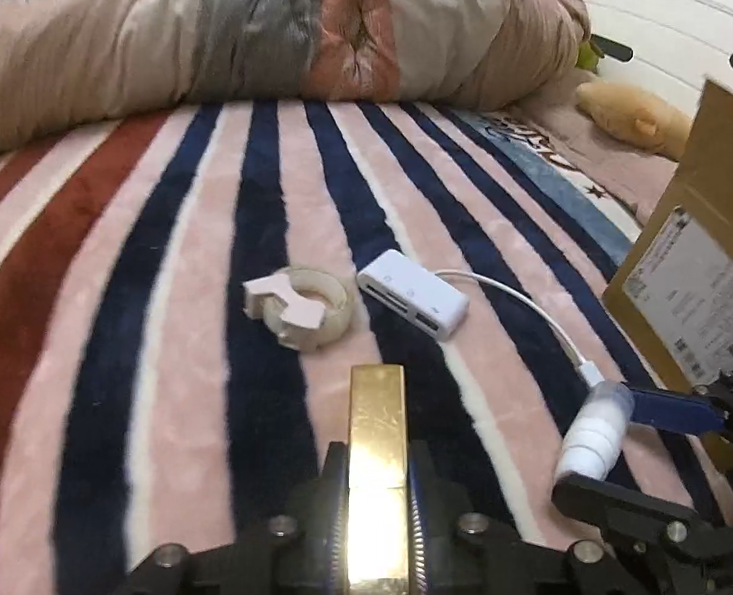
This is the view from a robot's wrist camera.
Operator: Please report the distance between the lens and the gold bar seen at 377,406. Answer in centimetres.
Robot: Roughly 11.7 cm
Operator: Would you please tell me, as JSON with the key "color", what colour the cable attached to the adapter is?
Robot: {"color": "white"}
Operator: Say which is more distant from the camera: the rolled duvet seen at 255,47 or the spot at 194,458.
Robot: The rolled duvet seen at 255,47
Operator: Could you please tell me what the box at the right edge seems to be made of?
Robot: It seems to be made of brown cardboard.
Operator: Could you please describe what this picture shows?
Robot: A robot's gripper hardware is seen over a striped, fuzzy blanket with a roll of tape and a white card-reader adapter on it, with a bundled duvet behind and a box at the right.
